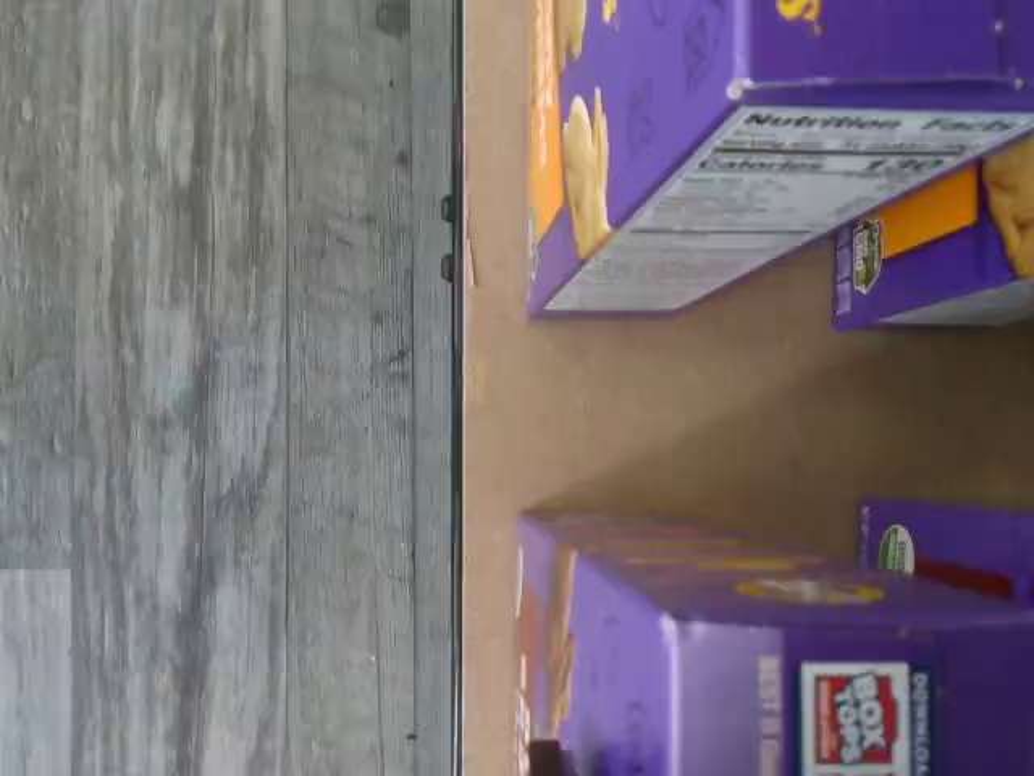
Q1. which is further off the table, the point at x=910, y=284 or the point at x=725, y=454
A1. point at x=910, y=284

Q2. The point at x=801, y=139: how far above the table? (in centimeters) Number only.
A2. 18.4

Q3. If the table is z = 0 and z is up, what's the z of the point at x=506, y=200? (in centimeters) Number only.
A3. 0.0

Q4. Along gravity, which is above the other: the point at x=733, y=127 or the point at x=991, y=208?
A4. point at x=733, y=127

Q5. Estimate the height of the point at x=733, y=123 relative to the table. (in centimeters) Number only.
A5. 19.0

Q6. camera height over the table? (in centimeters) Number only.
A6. 30.8

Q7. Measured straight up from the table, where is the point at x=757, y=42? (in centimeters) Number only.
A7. 20.0

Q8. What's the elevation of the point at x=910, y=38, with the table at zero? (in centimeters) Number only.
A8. 20.1

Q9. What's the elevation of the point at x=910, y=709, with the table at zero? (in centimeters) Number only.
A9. 20.1

